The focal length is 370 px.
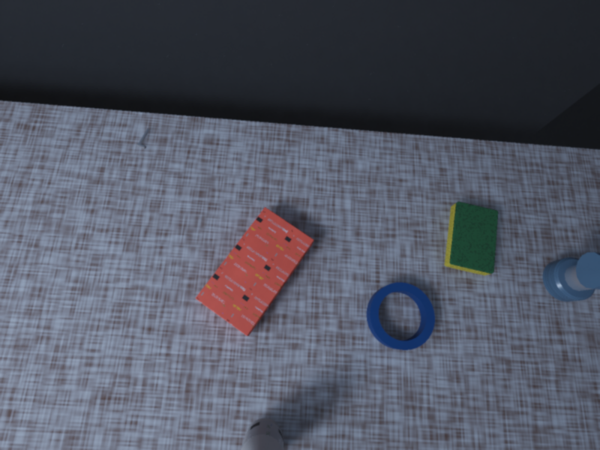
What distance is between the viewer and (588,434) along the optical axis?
0.565m

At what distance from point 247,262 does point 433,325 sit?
305 mm

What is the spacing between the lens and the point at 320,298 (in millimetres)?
599

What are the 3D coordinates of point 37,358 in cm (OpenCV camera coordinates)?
(-39.0, 19.8, 54.9)

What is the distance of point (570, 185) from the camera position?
0.686m

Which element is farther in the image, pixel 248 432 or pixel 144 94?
pixel 144 94

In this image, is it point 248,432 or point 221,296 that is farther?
point 221,296

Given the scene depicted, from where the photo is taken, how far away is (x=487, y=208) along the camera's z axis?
0.634 meters

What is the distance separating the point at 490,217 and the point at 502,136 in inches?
17.06

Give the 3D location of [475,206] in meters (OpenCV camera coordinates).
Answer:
(0.301, -0.032, 0.634)

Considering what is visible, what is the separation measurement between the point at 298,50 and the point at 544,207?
21.21 inches

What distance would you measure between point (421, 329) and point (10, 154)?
0.749 meters

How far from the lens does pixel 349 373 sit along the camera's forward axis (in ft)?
1.868

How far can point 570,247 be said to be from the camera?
2.134 ft

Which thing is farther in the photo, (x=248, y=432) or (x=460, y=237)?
(x=460, y=237)

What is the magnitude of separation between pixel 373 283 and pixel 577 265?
309mm

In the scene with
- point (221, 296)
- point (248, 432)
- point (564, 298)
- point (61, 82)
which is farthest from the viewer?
point (61, 82)

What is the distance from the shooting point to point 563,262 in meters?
0.605

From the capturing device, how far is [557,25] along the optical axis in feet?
2.021

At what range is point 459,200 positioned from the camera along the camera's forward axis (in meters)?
0.663

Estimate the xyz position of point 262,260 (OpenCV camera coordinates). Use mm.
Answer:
(-58, 55, 574)

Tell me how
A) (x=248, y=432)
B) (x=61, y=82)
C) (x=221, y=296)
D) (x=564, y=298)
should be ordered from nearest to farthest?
(x=248, y=432) → (x=221, y=296) → (x=564, y=298) → (x=61, y=82)

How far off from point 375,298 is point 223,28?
0.539 metres
